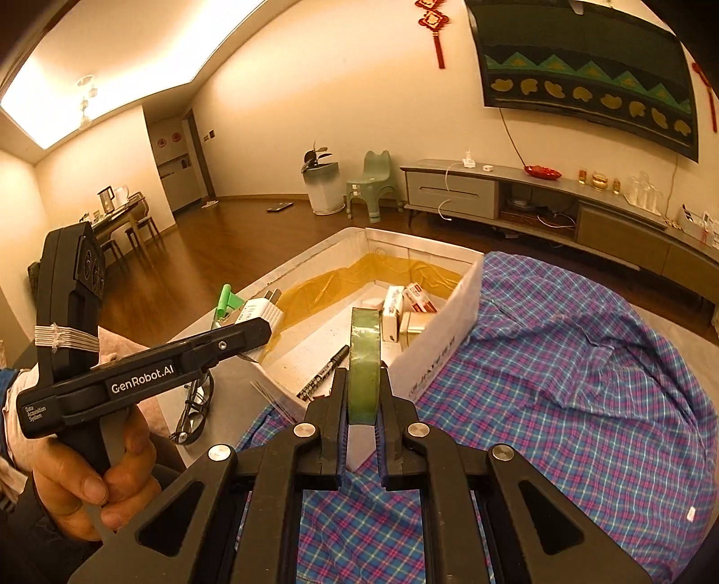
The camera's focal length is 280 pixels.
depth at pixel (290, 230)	2.26 m.
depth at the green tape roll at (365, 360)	0.09 m.
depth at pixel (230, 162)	3.62 m.
